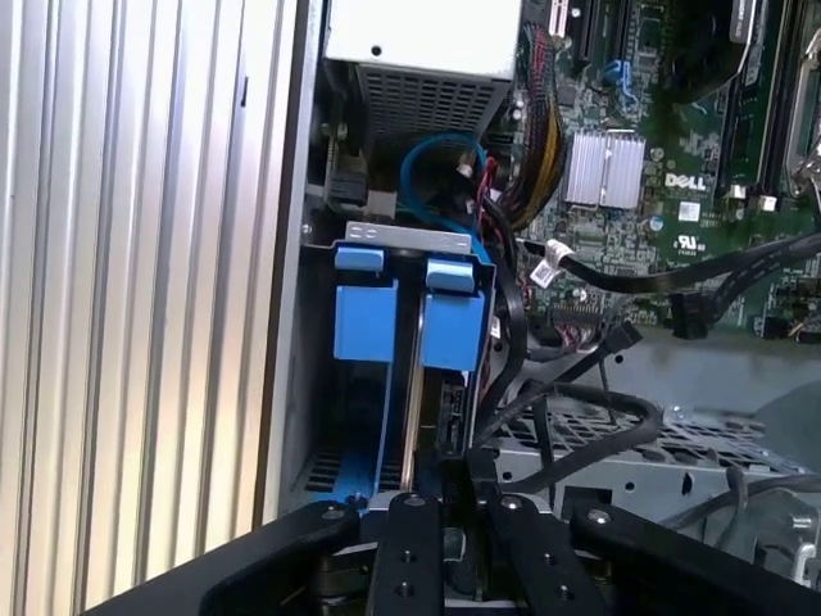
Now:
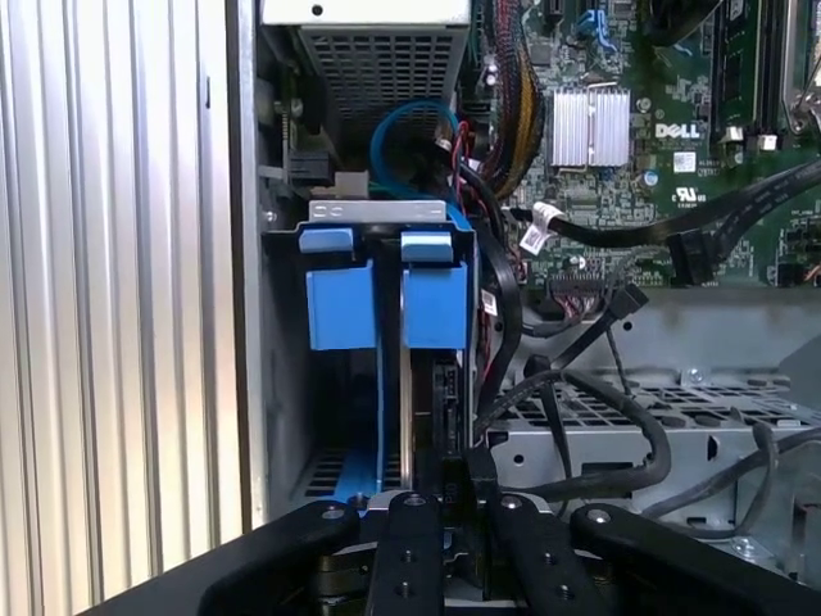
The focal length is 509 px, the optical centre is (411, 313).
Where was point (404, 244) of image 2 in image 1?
[430, 271]
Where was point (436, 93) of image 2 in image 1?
[469, 128]
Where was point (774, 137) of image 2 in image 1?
[774, 199]
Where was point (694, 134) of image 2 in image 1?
[701, 186]
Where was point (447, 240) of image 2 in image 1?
[469, 271]
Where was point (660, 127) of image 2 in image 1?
[669, 177]
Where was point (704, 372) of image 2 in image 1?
[686, 411]
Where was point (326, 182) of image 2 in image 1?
[360, 202]
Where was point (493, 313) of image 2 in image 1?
[496, 336]
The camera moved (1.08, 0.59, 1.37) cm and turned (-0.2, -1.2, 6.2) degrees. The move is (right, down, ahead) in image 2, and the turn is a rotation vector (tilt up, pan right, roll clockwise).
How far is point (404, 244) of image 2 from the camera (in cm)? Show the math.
In image 1: (430, 271)
Lens distortion: small
With the camera's turn undone = (430, 271) rotated by (0.2, 1.2, -6.2) degrees = (436, 267)
Shift in x = 436 − 404 = 32 px
Pixels from centre = 436 − 411 = 25 px
Depth = (focal length × move right − pixels from centre × move ahead) ÷ shift = (509 × 1.08 − 25 × 1.37) ÷ 32 = (549.72 − 34.25) ÷ 32 = 515.47 ÷ 32 = 16.1 cm
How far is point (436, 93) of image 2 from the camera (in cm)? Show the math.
In image 1: (469, 128)
Lens distortion: small
With the camera's turn undone = (469, 128) rotated by (0.2, 1.2, -6.2) degrees = (459, 120)
Shift in y = 120 − 93 = 27 px
Pixels from centre = 120 − 313 = -193 px
Depth = (focal length × move down − pixels from centre × move ahead) ÷ shift = (509 × 0.59 − (-193) × 1.37) ÷ 27 = (300.31 − (-264.41)) ÷ 27 = 564.72 ÷ 27 = 20.9 cm
